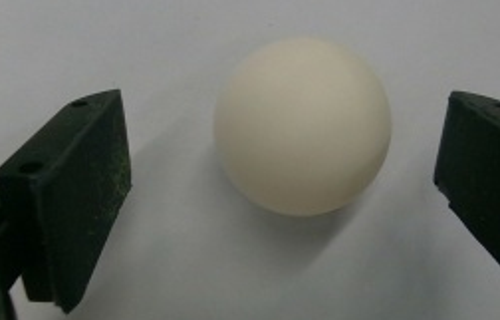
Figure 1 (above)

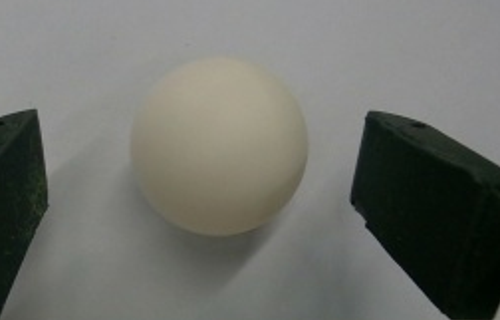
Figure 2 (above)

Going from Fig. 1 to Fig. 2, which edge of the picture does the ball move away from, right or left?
right
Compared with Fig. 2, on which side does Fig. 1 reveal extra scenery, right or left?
left
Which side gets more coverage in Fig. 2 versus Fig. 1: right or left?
right
